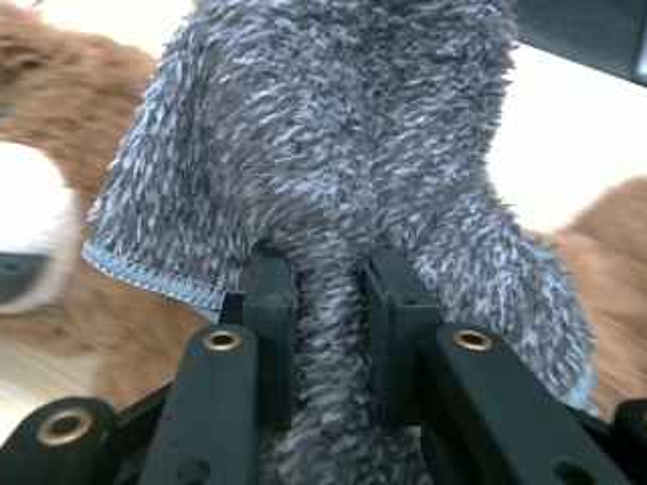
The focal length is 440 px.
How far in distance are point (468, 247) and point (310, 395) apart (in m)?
0.046

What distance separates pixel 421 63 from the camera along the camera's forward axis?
0.319 feet

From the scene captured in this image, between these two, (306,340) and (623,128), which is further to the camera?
(623,128)

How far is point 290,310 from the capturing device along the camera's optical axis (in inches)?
2.99

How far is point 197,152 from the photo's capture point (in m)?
0.090

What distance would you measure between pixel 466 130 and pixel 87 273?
127mm

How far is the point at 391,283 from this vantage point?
0.265ft

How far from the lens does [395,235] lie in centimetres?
9.9

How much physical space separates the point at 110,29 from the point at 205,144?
0.973ft

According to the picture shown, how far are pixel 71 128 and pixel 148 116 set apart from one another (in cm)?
7.4

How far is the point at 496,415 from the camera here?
0.055 meters

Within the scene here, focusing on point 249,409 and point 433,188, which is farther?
point 433,188

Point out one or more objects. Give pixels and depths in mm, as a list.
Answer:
- grey fuzzy cloth [340,142]: 90 mm

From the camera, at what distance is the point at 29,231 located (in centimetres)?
12.9

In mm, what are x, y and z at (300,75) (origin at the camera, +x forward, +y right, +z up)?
(88, -5, 33)

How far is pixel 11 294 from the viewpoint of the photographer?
0.132 m

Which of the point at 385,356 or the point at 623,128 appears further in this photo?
the point at 623,128

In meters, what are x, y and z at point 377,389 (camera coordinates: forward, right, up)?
(0.083, 0.010, -0.027)
